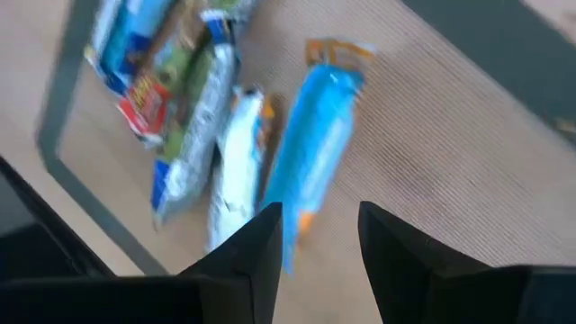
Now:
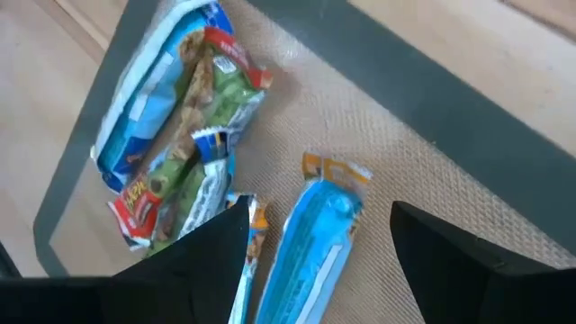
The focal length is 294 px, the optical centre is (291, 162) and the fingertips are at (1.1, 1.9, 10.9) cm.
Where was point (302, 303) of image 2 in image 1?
[307, 173]
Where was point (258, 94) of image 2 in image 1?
out of view
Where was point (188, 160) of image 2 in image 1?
[195, 50]
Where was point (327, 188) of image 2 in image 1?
[330, 70]
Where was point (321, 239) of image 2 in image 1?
[325, 116]
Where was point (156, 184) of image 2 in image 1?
[164, 76]
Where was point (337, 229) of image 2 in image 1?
[340, 104]
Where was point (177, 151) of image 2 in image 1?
[184, 39]
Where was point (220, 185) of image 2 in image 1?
[229, 72]
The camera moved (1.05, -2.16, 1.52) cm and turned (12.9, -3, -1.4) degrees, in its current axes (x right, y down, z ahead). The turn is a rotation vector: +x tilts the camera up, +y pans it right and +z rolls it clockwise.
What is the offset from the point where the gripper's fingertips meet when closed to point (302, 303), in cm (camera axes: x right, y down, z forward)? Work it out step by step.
Same point in image 1: (307, 173)
Lens distortion: small
With the camera's turn undone = (307, 173) rotated by (-12.9, 3, 1.4) degrees = (322, 242)
Parallax in y = 242 - 303 = -61 px
Pixels from centre = 242 - 162 = 80 px
Depth = (focal length · move down - pixels from centre · move ahead) / parallax = (294 · (-2.16) - 80 · 1.52) / (-61) = (-635.04 - 121.6) / (-61) = -756.64 / (-61) = 12.4 cm
Right of the camera = (x - centre x) · depth / focal length = (302 - 291) · 12.4 / 294 = 0.5 cm
Down from the camera = (y - centre y) · depth / focal length = (303 - 162) · 12.4 / 294 = 5.9 cm
Offset = (right, down, depth) - fingertips = (0.5, 5.9, 12.4) - (1.1, 1.9, 10.9) = (-0.6, 4.0, 1.5) cm
Would the fingertips close on that exact spot? no
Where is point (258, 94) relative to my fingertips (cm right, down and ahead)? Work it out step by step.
Same point in image 1: out of view, so can't triangulate
Estimated depth ≈ 13.2 cm
Right of the camera = (x - centre x) · depth / focal length = (258 - 291) · 13.2 / 294 = -1.5 cm
Down from the camera = (y - centre y) · depth / focal length = (94 - 162) · 13.2 / 294 = -3.1 cm
Offset = (right, down, depth) - fingertips = (-1.5, -3.1, 13.2) - (1.1, 1.9, 10.9) = (-2.6, -5.0, 2.3) cm
Would the fingertips close on that exact spot? no
